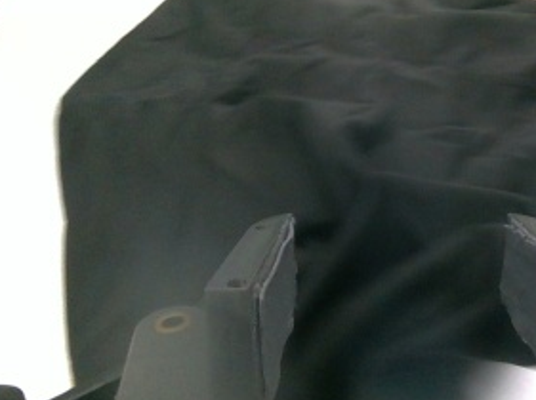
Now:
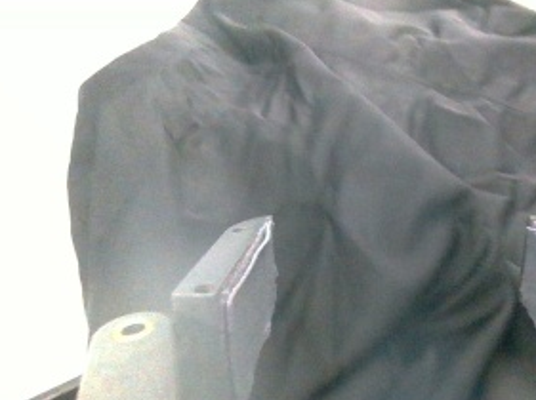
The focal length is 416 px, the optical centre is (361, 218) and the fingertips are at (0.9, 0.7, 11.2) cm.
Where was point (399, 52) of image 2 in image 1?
[365, 30]
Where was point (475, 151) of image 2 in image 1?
[434, 109]
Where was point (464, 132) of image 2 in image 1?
[424, 94]
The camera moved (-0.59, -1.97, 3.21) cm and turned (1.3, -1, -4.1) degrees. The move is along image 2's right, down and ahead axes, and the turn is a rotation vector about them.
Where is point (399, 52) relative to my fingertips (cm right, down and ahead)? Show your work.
Same point in image 1: (365, 30)
Lens distortion: small
Without the rotation = (365, 30) rotated by (-1.3, 1, 4.1) degrees = (385, 42)
Shift in x = 385 − 399 = -14 px
Pixels from centre = 385 − 361 = 24 px
Depth = (focal length × move right − pixels from centre × move ahead) / shift = (416 × (-0.59) − 24 × 3.21) / (-14) = (-245.44 − 77.04) / (-14) = -322.48 / (-14) = 23.0 cm
Right of the camera = (x − centre x) × depth / focal length = (399 − 361) × 23.0 / 416 = 2.1 cm
Down from the camera = (y − centre y) × depth / focal length = (52 − 218) × 23.0 / 416 = -9.2 cm
From the fingertips = (right, down, depth) − fingertips = (2.1, -9.2, 23.0) − (0.9, 0.7, 11.2) = (1.2, -9.9, 11.8) cm
Is that point where the fingertips would close? no
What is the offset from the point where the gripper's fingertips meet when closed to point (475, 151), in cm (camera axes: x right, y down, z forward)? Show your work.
Same point in image 1: (434, 109)
Lens distortion: small
Without the rotation = (434, 109) rotated by (-1.3, 1, 4.1) degrees = (448, 124)
Shift in x = 448 − 475 = -27 px
Pixels from centre = 448 − 361 = 87 px
Depth = (focal length × move right − pixels from centre × move ahead) / shift = (416 × (-0.59) − 87 × 3.21) / (-27) = (-245.44 − 279.27) / (-27) = -524.71 / (-27) = 19.4 cm
Right of the camera = (x − centre x) × depth / focal length = (475 − 361) × 19.4 / 416 = 5.3 cm
Down from the camera = (y − centre y) × depth / focal length = (151 − 218) × 19.4 / 416 = -3.1 cm
From the fingertips = (right, down, depth) − fingertips = (5.3, -3.1, 19.4) − (0.9, 0.7, 11.2) = (4.4, -3.8, 8.2) cm
Is that point where the fingertips would close? no
